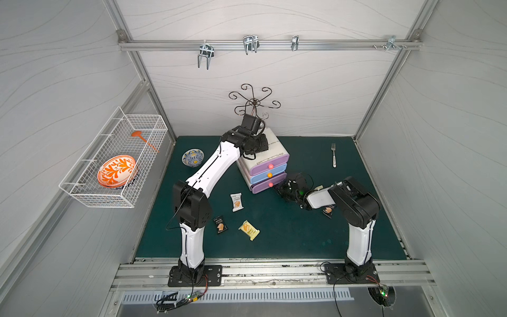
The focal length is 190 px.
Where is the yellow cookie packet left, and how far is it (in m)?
(247, 227), 0.858 m
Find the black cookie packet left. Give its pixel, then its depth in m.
(220, 227), 0.857 m
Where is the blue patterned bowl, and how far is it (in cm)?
(190, 157), 109.5 cm
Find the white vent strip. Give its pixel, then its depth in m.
(141, 297), 0.703 m
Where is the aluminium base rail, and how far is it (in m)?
(130, 276), 0.759 m
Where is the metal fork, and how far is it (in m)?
(333, 144), 1.198 m
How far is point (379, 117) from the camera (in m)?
1.073
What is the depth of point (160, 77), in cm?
94.1
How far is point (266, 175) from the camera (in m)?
0.912
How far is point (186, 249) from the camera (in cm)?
59.2
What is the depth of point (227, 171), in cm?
59.5
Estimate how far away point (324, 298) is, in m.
0.711
